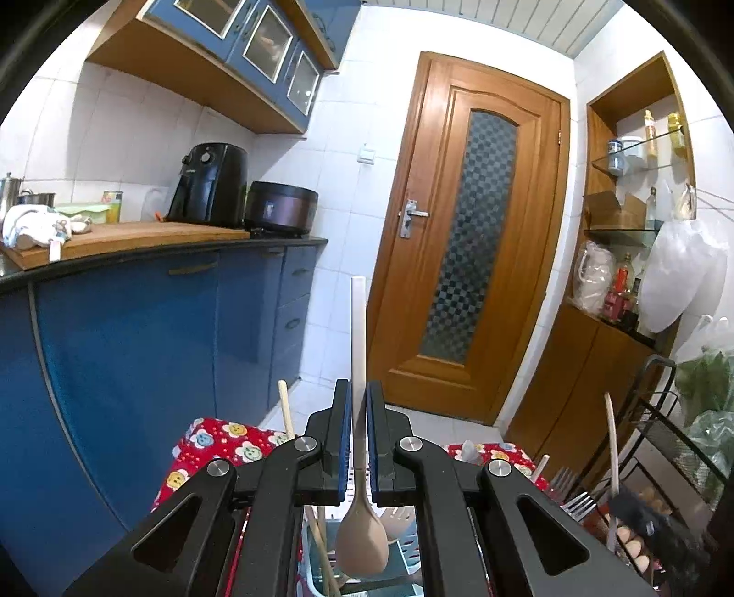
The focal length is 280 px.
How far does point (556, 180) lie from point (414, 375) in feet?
4.20

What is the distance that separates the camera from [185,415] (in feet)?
1.93

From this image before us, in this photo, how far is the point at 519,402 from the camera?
51.96 inches

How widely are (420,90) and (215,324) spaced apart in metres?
1.38

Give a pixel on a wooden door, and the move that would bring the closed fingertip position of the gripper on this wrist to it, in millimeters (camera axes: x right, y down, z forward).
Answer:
(477, 256), offset (554, -309, 1123)

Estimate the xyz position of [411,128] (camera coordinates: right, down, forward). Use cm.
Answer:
(24.0, -88.9, 113.5)

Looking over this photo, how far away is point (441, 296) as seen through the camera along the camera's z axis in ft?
4.35

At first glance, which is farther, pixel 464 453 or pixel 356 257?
pixel 356 257

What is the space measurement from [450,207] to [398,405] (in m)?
1.06

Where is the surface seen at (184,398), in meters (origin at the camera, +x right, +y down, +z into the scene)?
(-0.438, 0.208, 0.583)

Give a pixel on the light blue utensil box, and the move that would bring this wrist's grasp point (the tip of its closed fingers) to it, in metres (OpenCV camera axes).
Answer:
[311,552], offset (-0.030, 0.112, -0.003)

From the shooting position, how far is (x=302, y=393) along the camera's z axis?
146.4cm

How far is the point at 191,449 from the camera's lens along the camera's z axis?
309 mm

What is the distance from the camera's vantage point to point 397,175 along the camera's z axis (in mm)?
1210

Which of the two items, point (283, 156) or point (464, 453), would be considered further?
point (283, 156)

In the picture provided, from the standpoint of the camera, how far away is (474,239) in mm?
1234

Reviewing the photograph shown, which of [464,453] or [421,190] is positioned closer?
[464,453]

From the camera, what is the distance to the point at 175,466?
26.9 cm

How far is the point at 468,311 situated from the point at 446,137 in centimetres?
86.5

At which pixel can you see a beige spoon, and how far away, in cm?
(360, 527), 10.9 cm
